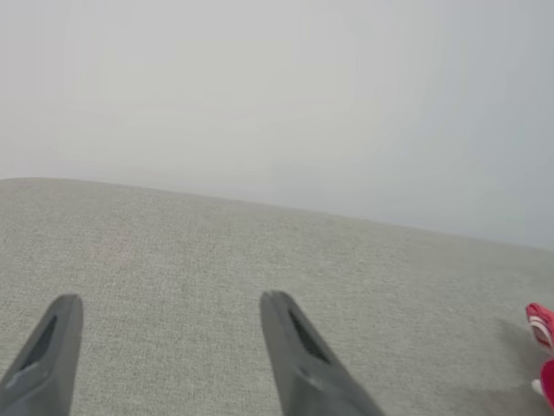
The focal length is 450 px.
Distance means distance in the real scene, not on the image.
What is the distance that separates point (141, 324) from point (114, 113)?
1.270 ft

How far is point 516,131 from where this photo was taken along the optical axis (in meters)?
0.681

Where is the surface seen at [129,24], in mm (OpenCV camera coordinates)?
(-179, -227, 539)

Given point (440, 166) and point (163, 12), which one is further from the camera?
point (440, 166)

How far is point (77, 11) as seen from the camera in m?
0.521

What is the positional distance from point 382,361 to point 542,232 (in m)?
0.567

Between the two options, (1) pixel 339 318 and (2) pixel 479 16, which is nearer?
(1) pixel 339 318

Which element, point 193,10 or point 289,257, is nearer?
point 289,257

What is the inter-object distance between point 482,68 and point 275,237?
0.384 meters

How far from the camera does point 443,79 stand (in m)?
0.632

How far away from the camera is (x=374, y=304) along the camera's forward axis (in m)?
0.352

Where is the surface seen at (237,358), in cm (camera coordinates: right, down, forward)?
(-2.3, 9.2, 27.2)

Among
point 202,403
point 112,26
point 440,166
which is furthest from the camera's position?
point 440,166

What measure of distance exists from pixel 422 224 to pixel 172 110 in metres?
0.403

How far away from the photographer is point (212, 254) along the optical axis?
373 millimetres

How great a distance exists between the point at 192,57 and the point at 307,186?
24.0cm

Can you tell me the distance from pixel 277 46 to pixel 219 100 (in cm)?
9.6

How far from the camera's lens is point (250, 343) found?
0.286 metres

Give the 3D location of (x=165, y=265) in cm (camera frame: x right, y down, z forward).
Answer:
(-8.7, 4.5, 34.6)

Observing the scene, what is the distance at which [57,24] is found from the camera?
523 millimetres

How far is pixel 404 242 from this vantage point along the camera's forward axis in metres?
0.455

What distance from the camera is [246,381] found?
259mm

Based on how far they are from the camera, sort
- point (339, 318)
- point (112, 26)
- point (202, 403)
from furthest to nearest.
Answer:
point (112, 26) > point (339, 318) > point (202, 403)
